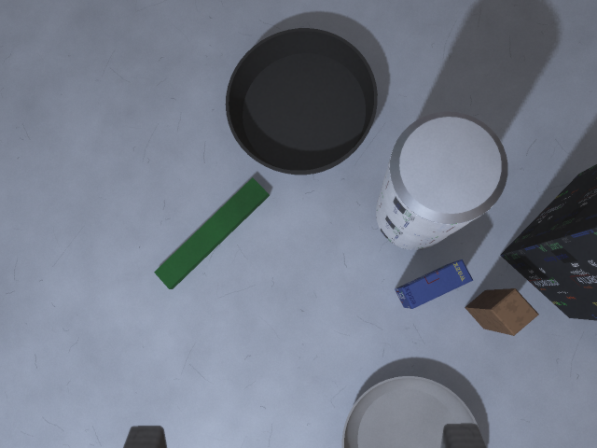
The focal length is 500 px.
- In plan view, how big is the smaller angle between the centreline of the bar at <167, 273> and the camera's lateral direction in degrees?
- 44°.
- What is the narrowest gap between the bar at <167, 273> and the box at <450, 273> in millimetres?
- 112 millimetres.
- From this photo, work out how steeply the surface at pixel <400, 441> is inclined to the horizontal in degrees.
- 0°.
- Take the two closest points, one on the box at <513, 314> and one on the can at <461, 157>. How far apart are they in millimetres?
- 45 millimetres.
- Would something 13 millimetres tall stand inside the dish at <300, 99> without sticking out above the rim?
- Yep.
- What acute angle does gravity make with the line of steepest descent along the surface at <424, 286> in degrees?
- 90°.
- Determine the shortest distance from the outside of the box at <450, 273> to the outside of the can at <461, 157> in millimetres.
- 16 millimetres.
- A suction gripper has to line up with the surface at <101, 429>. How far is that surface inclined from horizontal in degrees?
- 0°.
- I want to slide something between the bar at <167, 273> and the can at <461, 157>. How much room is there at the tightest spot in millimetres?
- 78 millimetres.
